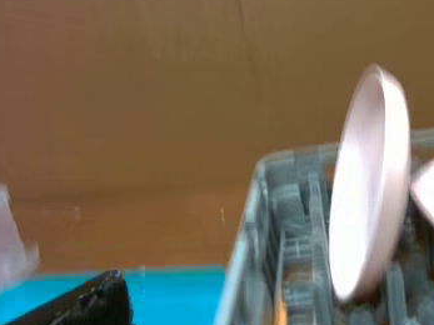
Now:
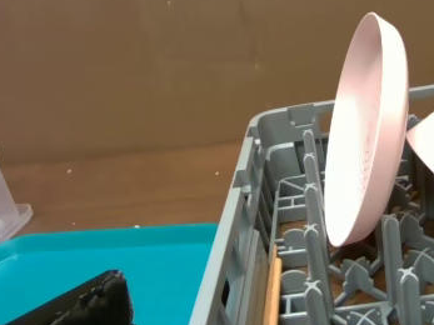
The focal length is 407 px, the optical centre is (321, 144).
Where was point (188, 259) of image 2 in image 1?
[193, 303]
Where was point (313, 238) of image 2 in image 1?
[318, 286]
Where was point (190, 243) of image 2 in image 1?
[196, 287]
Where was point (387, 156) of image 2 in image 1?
[391, 207]
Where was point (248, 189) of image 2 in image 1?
[254, 232]
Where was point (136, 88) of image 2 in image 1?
[146, 129]
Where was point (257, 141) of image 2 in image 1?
[263, 185]
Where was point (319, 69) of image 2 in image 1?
[324, 113]
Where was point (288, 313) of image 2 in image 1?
out of view
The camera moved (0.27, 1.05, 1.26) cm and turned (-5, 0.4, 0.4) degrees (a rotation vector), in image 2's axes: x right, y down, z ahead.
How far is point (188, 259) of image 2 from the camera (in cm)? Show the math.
Same point in image 1: (193, 303)
Lens distortion: small
Without the rotation = (193, 303) rotated by (5, -0.4, -0.4) degrees = (195, 264)
Disparity in x = 195 − 188 = 7 px, too small to triangulate
Depth by eye ≈ 40.4 cm
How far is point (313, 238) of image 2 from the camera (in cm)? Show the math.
Same point in image 1: (318, 286)
Lens distortion: small
Without the rotation = (318, 286) rotated by (5, -0.4, -0.4) degrees = (316, 247)
Disparity in y = 247 − 238 = 9 px, too small to triangulate
Depth by eye ≈ 26.7 cm
